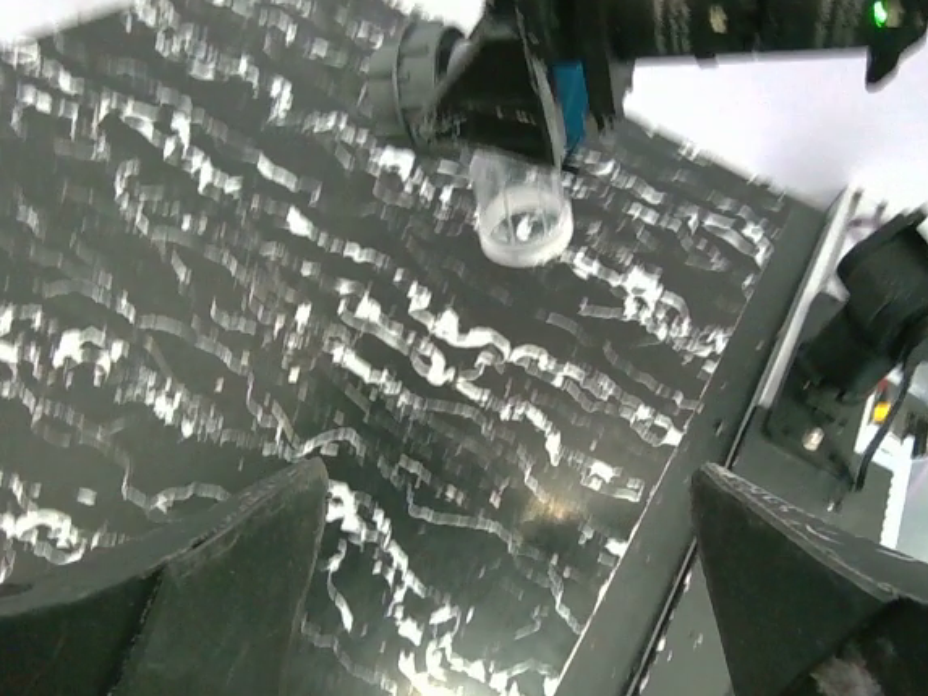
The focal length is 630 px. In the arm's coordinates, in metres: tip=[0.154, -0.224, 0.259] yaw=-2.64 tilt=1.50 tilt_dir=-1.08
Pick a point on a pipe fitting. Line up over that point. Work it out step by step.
Pipe fitting: at (418, 78)
Where the gripper would land: (424, 690)
Offset right in the image ~ -0.041 m
Offset up in the image ~ 0.221 m
Image right, in the arm's axes = (cos(yaw), sin(yaw)) = (cos(-2.64), sin(-2.64)) = (-0.877, -0.481)
Image up, in the arm's axes = (-sin(yaw), cos(yaw)) = (0.481, -0.877)
Move = offset right * image right + offset up * image up = -0.041 * (-0.877, -0.481) + 0.221 * (0.481, -0.877) = (0.142, -0.174) m
Target = tip + move = (0.154, -0.224) + (0.142, -0.174) = (0.296, -0.398) m
Length of the move = sqrt(0.142**2 + (-0.174)**2) = 0.225 m
Lined up already (within 0.02 m)? 0.225 >= 0.02, so no
